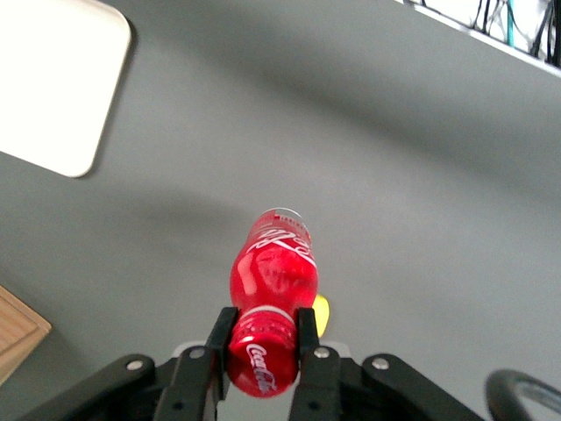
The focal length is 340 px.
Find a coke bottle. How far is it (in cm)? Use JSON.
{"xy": [273, 278], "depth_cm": 15.0}
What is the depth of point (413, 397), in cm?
8.5
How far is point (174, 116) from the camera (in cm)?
53.7
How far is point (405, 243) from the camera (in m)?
0.581
